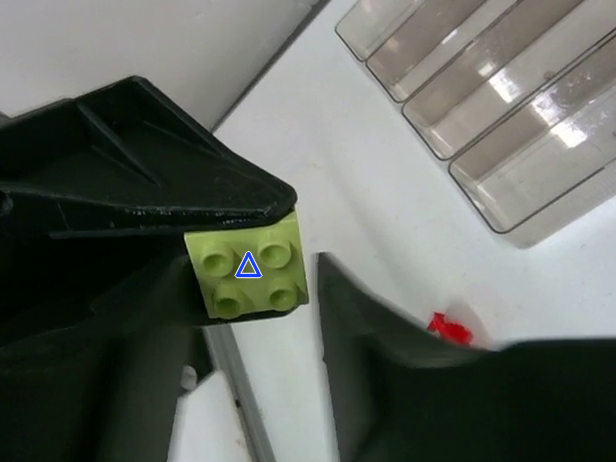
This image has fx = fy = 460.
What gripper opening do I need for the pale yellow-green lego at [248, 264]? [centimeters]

3.1

